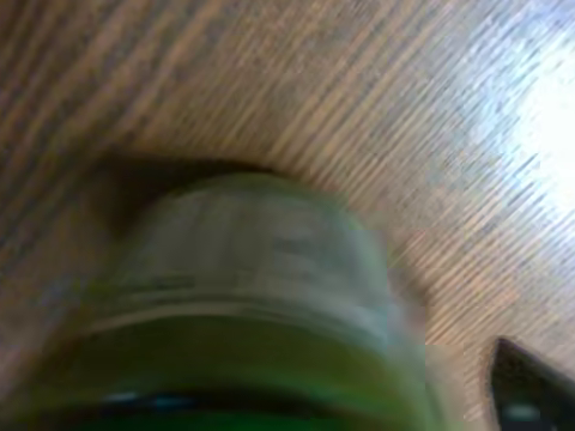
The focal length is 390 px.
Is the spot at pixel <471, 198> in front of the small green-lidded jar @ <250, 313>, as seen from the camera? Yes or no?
No
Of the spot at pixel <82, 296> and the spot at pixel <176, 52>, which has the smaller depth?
spot at pixel <176, 52>
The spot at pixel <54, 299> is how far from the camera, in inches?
4.1
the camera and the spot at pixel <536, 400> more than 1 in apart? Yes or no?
Yes
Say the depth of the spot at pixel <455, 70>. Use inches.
3.1
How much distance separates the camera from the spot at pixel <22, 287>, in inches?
4.1
